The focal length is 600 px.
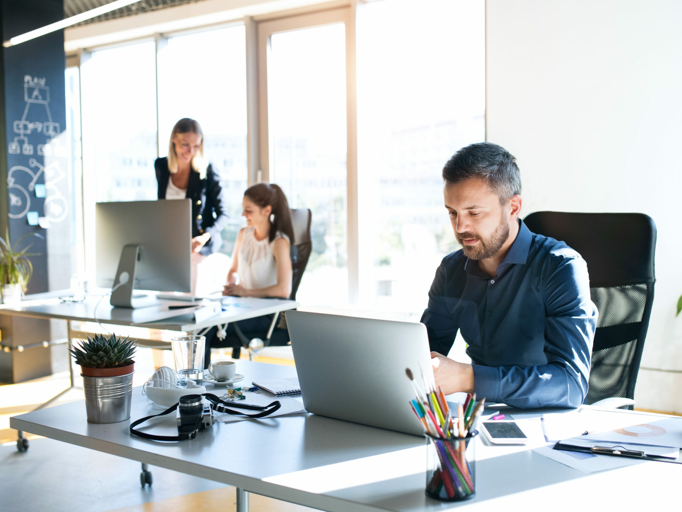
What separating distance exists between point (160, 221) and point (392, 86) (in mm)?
2170

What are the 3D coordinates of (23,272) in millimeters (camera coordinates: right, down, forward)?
(-2175, 116, 4085)

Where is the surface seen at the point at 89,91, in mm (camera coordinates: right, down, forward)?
(-2395, -1565, 5682)

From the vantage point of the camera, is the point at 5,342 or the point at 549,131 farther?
the point at 5,342

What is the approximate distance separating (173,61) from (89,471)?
11.9ft

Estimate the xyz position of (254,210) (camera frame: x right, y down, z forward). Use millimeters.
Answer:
(-491, -256, 3391)

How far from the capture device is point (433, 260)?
13.7ft

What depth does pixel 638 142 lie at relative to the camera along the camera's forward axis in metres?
3.27

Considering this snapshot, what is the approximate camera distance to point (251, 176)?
15.7 ft

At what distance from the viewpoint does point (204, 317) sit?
2630mm

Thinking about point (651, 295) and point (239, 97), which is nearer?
point (651, 295)

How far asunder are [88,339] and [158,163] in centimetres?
288

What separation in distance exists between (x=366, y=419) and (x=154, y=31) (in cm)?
477

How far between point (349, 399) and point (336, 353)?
0.37 feet

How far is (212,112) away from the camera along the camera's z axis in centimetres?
496

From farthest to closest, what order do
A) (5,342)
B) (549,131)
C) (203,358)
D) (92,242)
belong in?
(92,242) → (5,342) → (549,131) → (203,358)

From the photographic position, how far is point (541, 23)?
11.4 ft

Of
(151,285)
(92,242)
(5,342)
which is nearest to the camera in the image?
(151,285)

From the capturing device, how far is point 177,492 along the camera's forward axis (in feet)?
7.88

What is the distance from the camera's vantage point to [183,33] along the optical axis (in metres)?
5.02

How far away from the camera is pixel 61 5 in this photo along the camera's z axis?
445cm

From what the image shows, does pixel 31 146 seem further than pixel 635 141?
Yes

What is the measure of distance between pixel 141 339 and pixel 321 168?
2.08m
